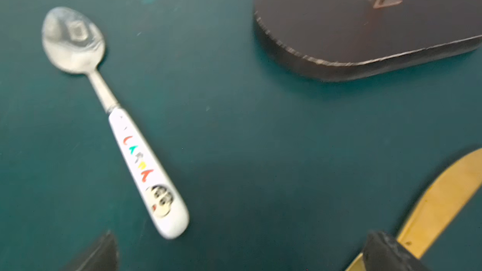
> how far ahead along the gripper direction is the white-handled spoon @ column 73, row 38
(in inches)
5.8 inches.
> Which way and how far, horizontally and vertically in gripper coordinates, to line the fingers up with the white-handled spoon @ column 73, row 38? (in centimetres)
13.1 centimetres left / 4.0 centimetres up.
